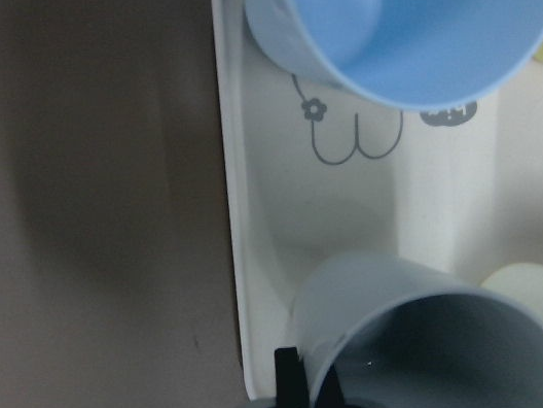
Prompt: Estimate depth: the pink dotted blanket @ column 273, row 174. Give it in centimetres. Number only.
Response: Pink dotted blanket not visible

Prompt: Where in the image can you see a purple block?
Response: Can't see any purple block

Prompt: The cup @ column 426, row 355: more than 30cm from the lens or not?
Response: No

